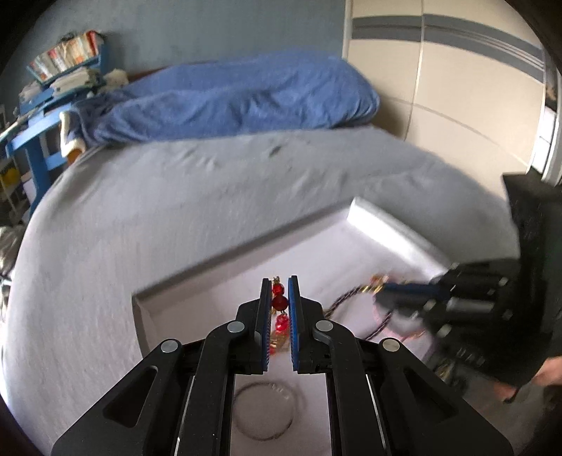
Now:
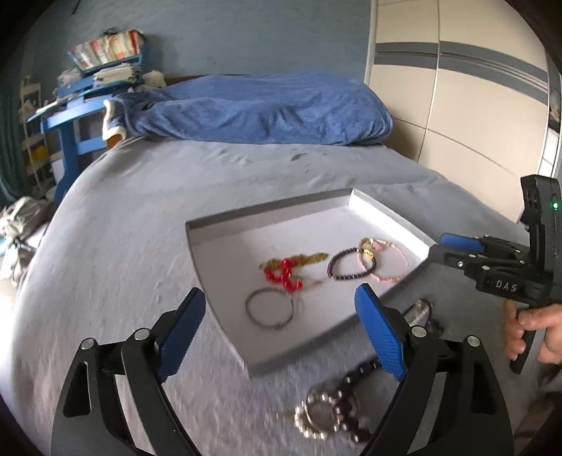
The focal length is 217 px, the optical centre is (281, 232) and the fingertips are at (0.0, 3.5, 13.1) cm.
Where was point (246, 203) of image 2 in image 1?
[214, 240]
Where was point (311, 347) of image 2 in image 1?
out of view
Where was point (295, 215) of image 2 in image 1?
[281, 249]
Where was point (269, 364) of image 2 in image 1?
out of view
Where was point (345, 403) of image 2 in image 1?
out of view
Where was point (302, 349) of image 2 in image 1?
out of view
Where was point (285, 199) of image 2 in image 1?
[264, 233]
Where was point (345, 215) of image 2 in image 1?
[345, 236]
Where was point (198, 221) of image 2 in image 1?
[150, 289]
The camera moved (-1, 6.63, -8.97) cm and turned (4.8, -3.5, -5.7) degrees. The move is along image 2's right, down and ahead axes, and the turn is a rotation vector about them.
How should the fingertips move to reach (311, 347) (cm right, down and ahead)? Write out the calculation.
Match in image 1: out of view, so can't triangulate
Depth ≈ 15.3 cm
Right of the camera ≈ 2.4 cm
Down from the camera ≈ 9.1 cm
From the fingertips = (right, down, depth) - fingertips = (2.4, 9.1, 15.3) - (0.0, 3.5, 13.1) = (2.4, 5.6, 2.2) cm
Would closing now pinch that exact spot? no
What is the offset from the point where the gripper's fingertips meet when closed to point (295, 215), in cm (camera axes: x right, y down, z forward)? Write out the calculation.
Match in image 1: (281, 249)
Lens distortion: small
With the camera's turn undone = (281, 249) rotated by (-4.8, 3.5, 5.7) degrees = (292, 268)
Parallax in y = 268 - 215 = 53 px
Pixels from centre = 268 - 232 = 36 px
Depth = (focal length × move down - pixels from centre × move ahead) / parallax = (217 × 6.63 - 36 × (-8.97)) / 53 = (1438.71 - (-322.92)) / 53 = 1761.63 / 53 = 33.2 cm
Right of the camera ≈ 2.3 cm
Down from the camera ≈ -2.5 cm
From the fingertips = (right, down, depth) - fingertips = (2.3, -2.5, 33.2) - (0.0, 3.5, 13.1) = (2.3, -6.0, 20.1) cm
Would closing now pinch that exact spot? no
